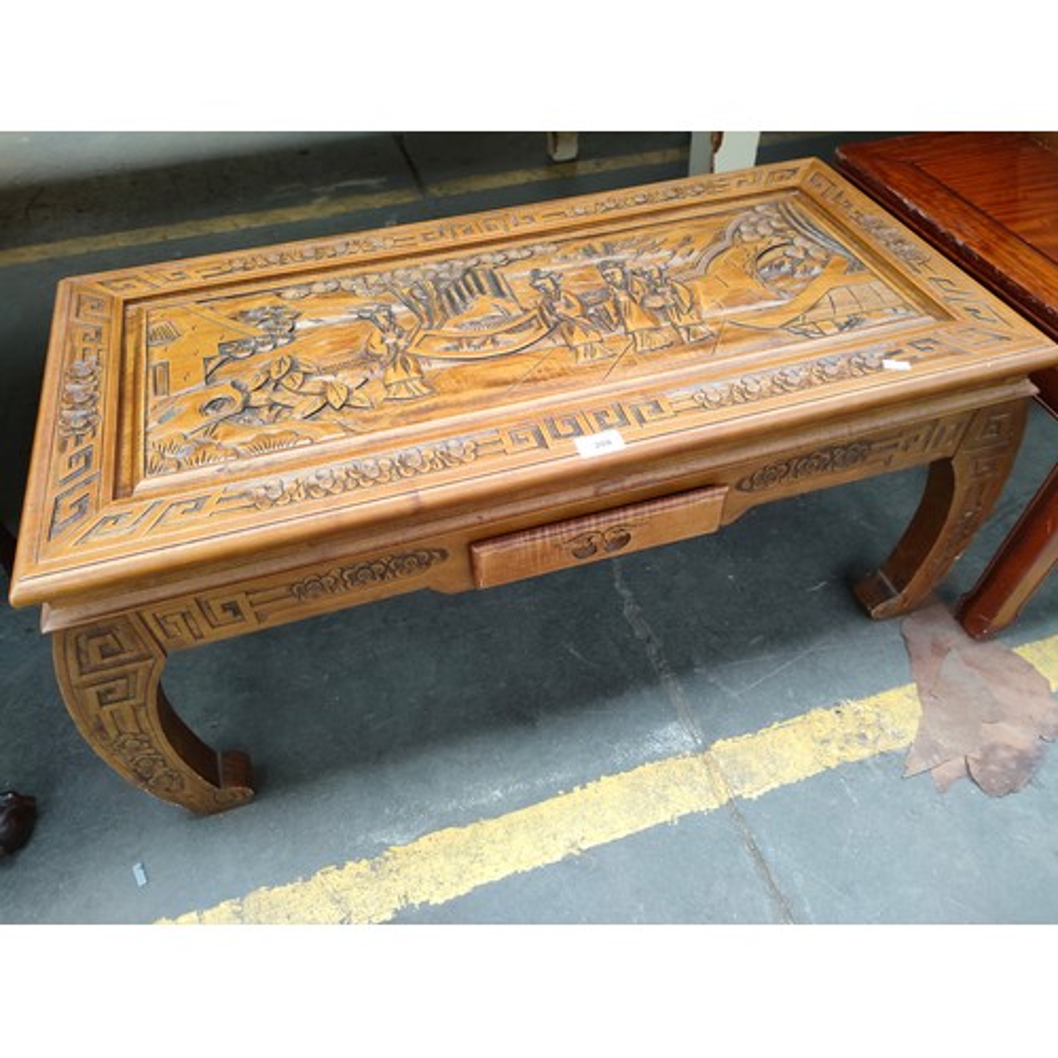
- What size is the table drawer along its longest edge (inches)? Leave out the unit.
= 9.6
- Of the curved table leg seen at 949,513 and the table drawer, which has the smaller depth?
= table drawer
